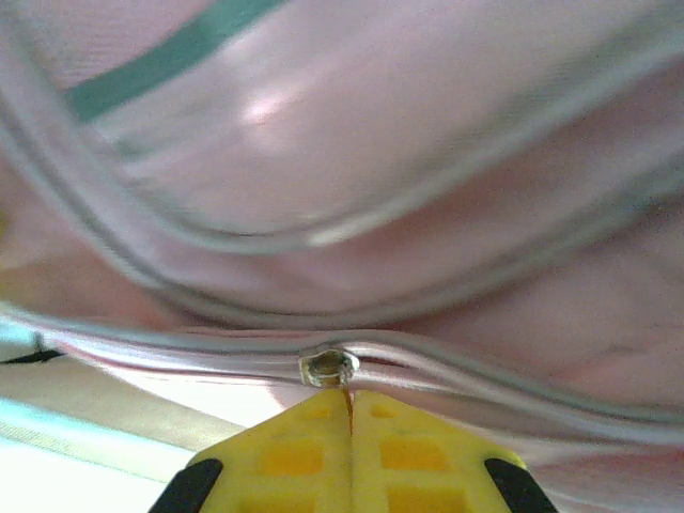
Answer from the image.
Estimate the camera's range to pixel <333, 468>. In cm, please. Maybe 6.3 centimetres.
From this vantage point, how far off is pixel <455, 498>? In cm, please. It's roughly 5.8 centimetres from the lens.
Let me know the depth of pixel <339, 363>. In cm, please. The camera is 11.5 centimetres from pixel <339, 363>.
Work out how far pixel <449, 275> is from the camera's viewpoint. In cm, please. I'd estimate 11.8 centimetres.
Pixel <419, 185> vs pixel <100, 391>, which is nearer the lens? Going with pixel <419, 185>.
Distance, pixel <449, 275> to pixel <419, 185>? In cm, please. 2.6 centimetres
Tell me the distance between the camera and pixel <559, 87>. In cm, please. Close to 10.2 centimetres.
